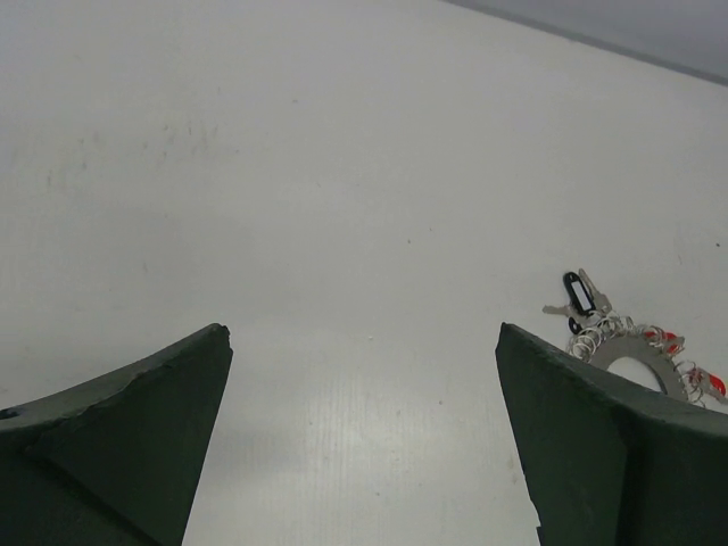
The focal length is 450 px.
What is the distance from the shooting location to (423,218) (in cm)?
42.2

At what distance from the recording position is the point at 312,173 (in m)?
0.399

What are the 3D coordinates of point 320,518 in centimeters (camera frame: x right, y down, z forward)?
(-3.2, 17.6, 32.3)

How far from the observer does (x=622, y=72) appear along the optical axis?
581 millimetres

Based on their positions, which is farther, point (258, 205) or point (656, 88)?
point (656, 88)

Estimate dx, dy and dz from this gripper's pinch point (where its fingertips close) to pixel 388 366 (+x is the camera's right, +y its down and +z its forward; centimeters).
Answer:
(2.0, 5.6, 22.2)

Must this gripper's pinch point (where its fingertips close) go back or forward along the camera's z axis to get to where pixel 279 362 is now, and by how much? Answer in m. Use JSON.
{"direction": "forward", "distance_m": 0.196}

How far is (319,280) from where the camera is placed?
1.225 feet

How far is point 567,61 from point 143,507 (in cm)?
63.3

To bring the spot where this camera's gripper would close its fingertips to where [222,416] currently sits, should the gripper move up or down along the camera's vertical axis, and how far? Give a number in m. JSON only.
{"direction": "down", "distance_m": 0.083}

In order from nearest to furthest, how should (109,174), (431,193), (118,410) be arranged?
(118,410), (109,174), (431,193)

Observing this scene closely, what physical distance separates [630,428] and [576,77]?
1.935ft

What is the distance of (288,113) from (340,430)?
28.1 centimetres

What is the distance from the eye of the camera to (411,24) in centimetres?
48.6

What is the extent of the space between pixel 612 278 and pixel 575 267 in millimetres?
50

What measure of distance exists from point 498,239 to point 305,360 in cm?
22.6

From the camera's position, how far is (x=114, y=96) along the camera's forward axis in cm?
36.2

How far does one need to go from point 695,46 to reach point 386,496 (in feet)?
2.370

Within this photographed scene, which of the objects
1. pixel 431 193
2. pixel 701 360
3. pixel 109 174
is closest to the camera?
pixel 109 174

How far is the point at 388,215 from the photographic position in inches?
16.19

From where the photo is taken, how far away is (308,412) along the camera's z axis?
342 millimetres

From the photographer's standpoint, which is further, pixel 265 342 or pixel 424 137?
pixel 424 137

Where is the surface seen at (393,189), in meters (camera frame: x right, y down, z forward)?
(0.027, -0.083, 0.420)

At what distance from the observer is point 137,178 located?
349 mm

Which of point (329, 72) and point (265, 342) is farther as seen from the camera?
point (329, 72)

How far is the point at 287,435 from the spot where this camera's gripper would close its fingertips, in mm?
216

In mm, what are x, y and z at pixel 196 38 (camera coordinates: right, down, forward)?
(-152, -216, 399)
